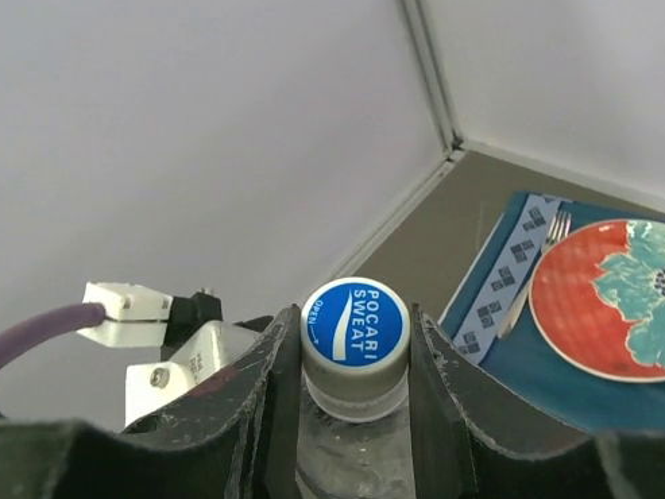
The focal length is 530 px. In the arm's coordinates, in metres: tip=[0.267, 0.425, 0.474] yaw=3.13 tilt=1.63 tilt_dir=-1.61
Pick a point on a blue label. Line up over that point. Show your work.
Blue label: at (355, 324)
Going straight down, the gripper lands at: (358, 320)
Gap right in the image ≈ 0.004 m
Gap up in the image ≈ -0.012 m
Image right, in the arm's axes = (cos(yaw), sin(yaw)) = (cos(3.13), sin(3.13)) = (-1.000, 0.012)
Image up, in the arm's axes = (-sin(yaw), cos(yaw)) = (-0.012, -1.000)
Move = gap right × image right + gap up × image up = 0.004 × (-1.000, 0.012) + (-0.012) × (-0.012, -1.000) = (-0.004, 0.012) m
Target = tip + move = (0.267, 0.425) + (-0.004, 0.012) = (0.263, 0.437) m
Distance to move = √((-0.004)² + 0.012²) = 0.013 m
Lined up to begin with (within 0.02 m)? 0.013 < 0.02, so yes
